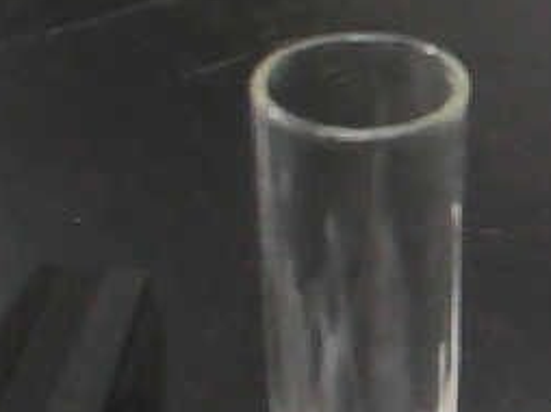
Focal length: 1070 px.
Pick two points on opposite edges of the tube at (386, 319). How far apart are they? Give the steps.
True span ≈ 2.2 cm
Edge pixels: (263, 319), (458, 319)
Span in the image = 458 - 263 = 195 px
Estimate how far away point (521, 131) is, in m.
0.44
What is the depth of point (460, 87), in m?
0.12
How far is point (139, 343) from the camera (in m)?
0.10
